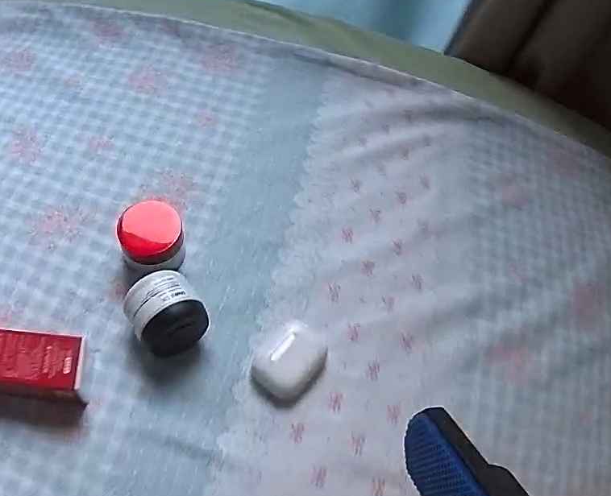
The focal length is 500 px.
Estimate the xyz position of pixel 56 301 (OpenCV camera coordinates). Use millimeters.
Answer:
(-204, 44, 368)

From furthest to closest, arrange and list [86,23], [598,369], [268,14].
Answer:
1. [268,14]
2. [86,23]
3. [598,369]

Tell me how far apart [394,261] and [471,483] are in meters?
0.366

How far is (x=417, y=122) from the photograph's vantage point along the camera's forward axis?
54.8cm

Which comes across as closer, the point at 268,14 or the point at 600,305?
the point at 600,305

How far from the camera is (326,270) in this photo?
0.431m

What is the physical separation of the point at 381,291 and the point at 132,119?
30.3 centimetres

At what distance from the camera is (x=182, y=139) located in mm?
480

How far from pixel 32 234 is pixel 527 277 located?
1.567 ft

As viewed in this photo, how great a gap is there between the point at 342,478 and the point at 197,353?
150 mm

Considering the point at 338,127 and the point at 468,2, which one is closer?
the point at 338,127

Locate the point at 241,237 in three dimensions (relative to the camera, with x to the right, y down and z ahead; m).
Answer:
(-0.056, -0.010, 0.433)

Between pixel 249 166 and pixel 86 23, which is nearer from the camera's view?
pixel 249 166

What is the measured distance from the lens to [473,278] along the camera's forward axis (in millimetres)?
455

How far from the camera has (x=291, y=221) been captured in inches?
17.79

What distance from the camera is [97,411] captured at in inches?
13.08

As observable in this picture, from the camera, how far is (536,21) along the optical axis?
617 mm

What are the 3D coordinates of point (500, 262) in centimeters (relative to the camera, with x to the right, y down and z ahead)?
(19.9, 1.2, 47.2)

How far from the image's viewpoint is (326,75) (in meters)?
0.560

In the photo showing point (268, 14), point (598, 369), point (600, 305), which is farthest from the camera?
point (268, 14)

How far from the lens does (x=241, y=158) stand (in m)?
0.479

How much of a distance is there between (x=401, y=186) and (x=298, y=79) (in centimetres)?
17.5

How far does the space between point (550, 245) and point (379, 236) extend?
8.17 inches
